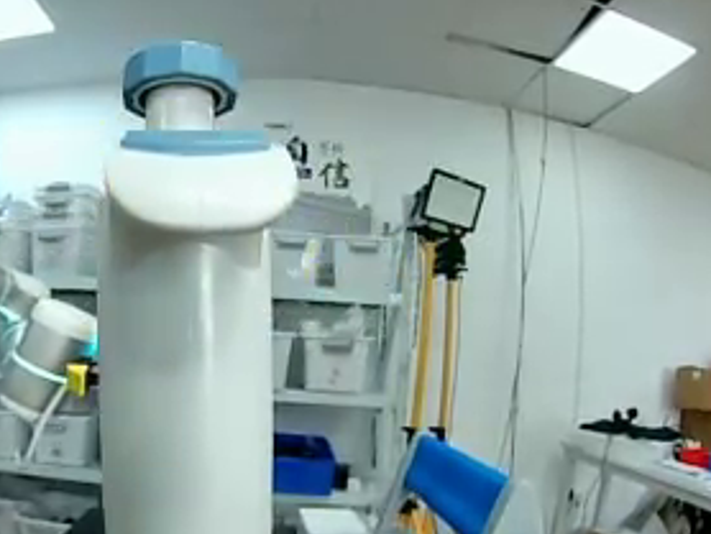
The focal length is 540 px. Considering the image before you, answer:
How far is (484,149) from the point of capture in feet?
10.134

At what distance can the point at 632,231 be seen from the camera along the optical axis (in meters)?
3.215

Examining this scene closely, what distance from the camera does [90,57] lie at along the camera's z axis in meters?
2.516

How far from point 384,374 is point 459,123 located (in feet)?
4.986

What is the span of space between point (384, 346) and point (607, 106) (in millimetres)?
2030

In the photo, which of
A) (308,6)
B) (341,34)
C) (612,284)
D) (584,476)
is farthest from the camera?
(612,284)

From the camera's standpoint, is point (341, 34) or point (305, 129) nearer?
point (341, 34)

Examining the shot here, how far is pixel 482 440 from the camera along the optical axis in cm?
279.7

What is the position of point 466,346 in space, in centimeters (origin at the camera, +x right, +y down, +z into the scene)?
(60.9, 39.8, 285.9)

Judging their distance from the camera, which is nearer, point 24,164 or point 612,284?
point 24,164

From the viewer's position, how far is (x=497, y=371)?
2.873 meters

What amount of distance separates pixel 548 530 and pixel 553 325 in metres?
1.175

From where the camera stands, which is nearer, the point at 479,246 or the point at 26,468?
the point at 26,468

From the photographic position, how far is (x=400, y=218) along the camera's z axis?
9.541 feet

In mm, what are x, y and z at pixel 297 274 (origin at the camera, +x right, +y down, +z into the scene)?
(-242, 32, 2274)

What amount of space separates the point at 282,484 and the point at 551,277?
195.5cm

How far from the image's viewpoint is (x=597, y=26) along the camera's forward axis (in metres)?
2.170

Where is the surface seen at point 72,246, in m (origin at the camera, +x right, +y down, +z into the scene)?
(-1.191, -0.120, 2.090)

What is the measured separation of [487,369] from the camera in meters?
2.862

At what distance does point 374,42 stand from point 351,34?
0.128 meters

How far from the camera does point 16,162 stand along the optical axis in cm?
260.6

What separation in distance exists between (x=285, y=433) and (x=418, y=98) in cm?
201.4

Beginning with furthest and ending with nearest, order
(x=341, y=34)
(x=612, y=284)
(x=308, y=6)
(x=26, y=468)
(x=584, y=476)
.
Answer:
(x=612, y=284) → (x=584, y=476) → (x=341, y=34) → (x=308, y=6) → (x=26, y=468)
